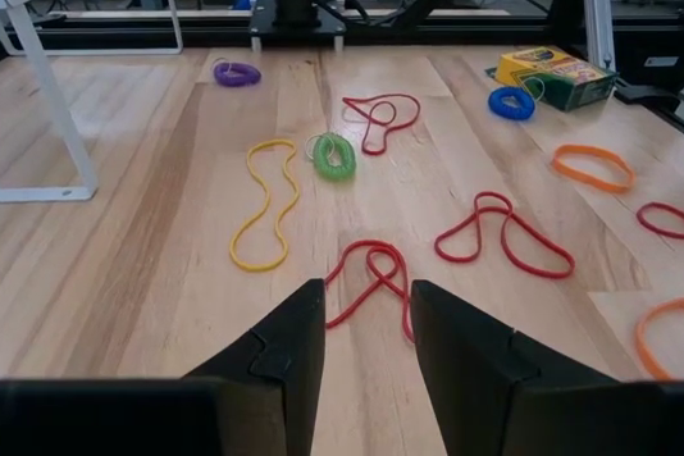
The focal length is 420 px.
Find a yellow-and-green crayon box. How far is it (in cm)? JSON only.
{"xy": [578, 82], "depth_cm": 40.2}
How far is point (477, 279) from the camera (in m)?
0.243
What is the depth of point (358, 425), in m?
0.179
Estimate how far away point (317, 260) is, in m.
0.254
